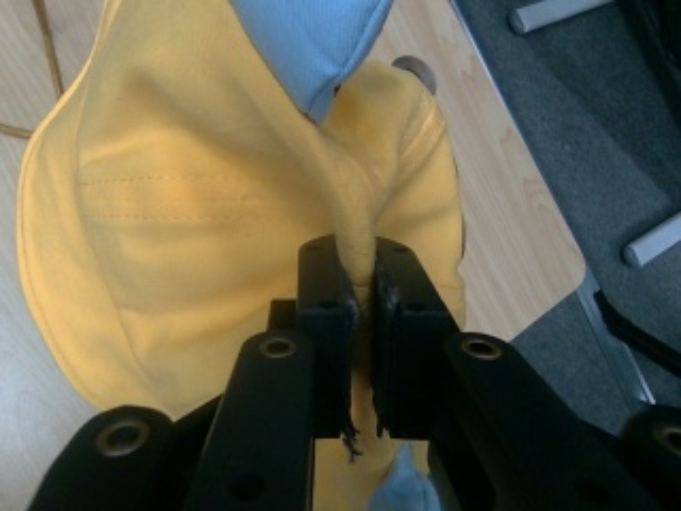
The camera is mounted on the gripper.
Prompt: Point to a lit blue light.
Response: Not in view.

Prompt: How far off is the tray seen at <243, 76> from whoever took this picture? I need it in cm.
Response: Tray not visible.

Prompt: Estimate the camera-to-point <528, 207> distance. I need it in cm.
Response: 46.7

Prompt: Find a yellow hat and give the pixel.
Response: <207, 201>

